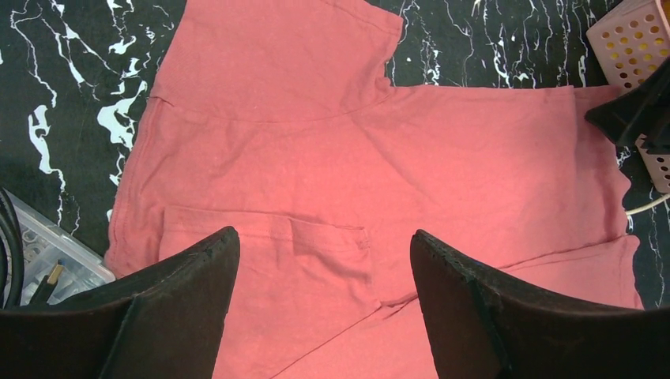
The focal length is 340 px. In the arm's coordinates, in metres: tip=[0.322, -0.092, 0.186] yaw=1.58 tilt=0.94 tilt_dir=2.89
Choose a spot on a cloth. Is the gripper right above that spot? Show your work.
Cloth: pixel (294, 151)
Where the gripper would land: (261, 215)
Offset right in the picture ≈ 0.030 m
Offset up in the picture ≈ 0.060 m
Picture right, in the arm's axes = (cos(yaw), sin(yaw)) = (cos(1.58), sin(1.58)) = (-0.009, 1.000)
Picture up, in the arm's axes = (-sin(yaw), cos(yaw)) = (-1.000, -0.009)
Move = offset right × picture right + offset up × picture up = 0.030 × (-0.009, 1.000) + 0.060 × (-1.000, -0.009) = (-0.060, 0.029) m
Target = tip + move = (0.322, -0.092) + (-0.060, 0.029) = (0.262, -0.063) m
Length of the move = √((-0.060)² + 0.029²) = 0.067 m
Lined up (within 0.02 m)? 0.067 ≥ 0.02, so no
